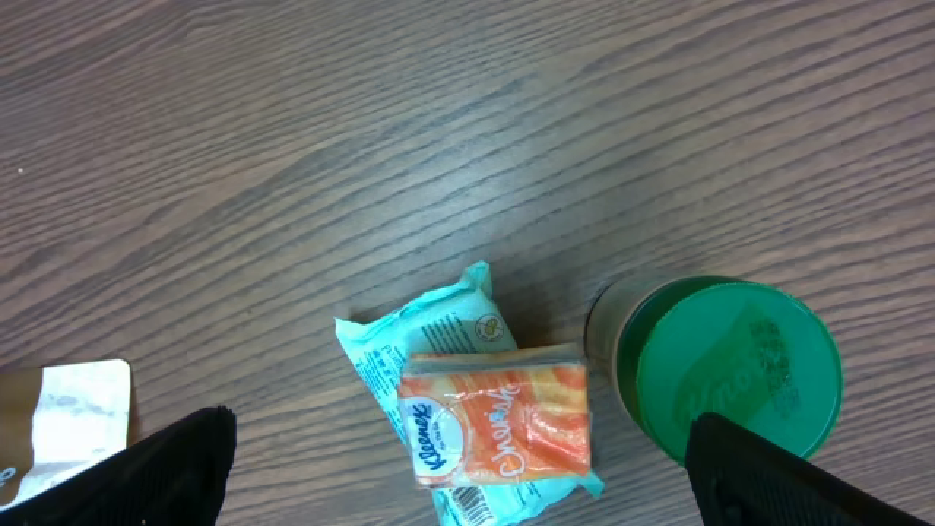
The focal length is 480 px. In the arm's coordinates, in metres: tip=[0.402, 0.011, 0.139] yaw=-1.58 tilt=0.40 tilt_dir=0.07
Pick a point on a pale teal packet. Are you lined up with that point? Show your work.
Pale teal packet: pixel (449, 322)
Going straight down, the gripper lands at: (473, 334)
Offset right in the picture ≈ -0.011 m
Offset up in the picture ≈ 0.005 m
Picture right, in the arm's axes = (cos(yaw), sin(yaw)) = (cos(-1.58), sin(-1.58)) = (-0.009, -1.000)
Picture up, in the arm's axes = (-sin(yaw), cos(yaw)) = (1.000, -0.009)
Move = offset right × picture right + offset up × picture up = -0.011 × (-0.009, -1.000) + 0.005 × (1.000, -0.009) = (0.005, 0.011) m
Target = tip + move = (0.402, 0.011) + (0.005, 0.011) = (0.407, 0.022) m
Distance to move = √(0.005² + 0.011²) = 0.012 m
Lined up (within 0.02 m)? 0.012 < 0.02, so yes
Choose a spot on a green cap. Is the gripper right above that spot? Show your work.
Green cap: pixel (738, 357)
Going straight down, the gripper lands at: (473, 334)
Offset right in the picture ≈ 0.087 m
Offset up in the picture ≈ 0.002 m
Picture right, in the arm's axes = (cos(yaw), sin(yaw)) = (cos(-1.58), sin(-1.58)) = (-0.009, -1.000)
Picture up, in the arm's axes = (-sin(yaw), cos(yaw)) = (1.000, -0.009)
Move = offset right × picture right + offset up × picture up = 0.087 × (-0.009, -1.000) + 0.002 × (1.000, -0.009) = (0.001, -0.087) m
Target = tip + move = (0.402, 0.011) + (0.001, -0.087) = (0.403, -0.076) m
Distance to move = √(0.001² + (-0.087)²) = 0.087 m
Lined up (within 0.02 m)? 0.087 ≥ 0.02, so no
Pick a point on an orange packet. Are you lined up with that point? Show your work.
Orange packet: pixel (491, 406)
Going straight down, the gripper lands at: (473, 334)
Offset right in the picture ≈ 0.007 m
Offset up in the picture ≈ -0.026 m
Picture right, in the arm's axes = (cos(yaw), sin(yaw)) = (cos(-1.58), sin(-1.58)) = (-0.009, -1.000)
Picture up, in the arm's axes = (-sin(yaw), cos(yaw)) = (1.000, -0.009)
Move = offset right × picture right + offset up × picture up = 0.007 × (-0.009, -1.000) + (-0.026) × (1.000, -0.009) = (-0.026, -0.007) m
Target = tip + move = (0.402, 0.011) + (-0.026, -0.007) = (0.376, 0.004) m
Distance to move = √((-0.026)² + (-0.007)²) = 0.027 m
Lined up (within 0.02 m)? 0.027 ≥ 0.02, so no
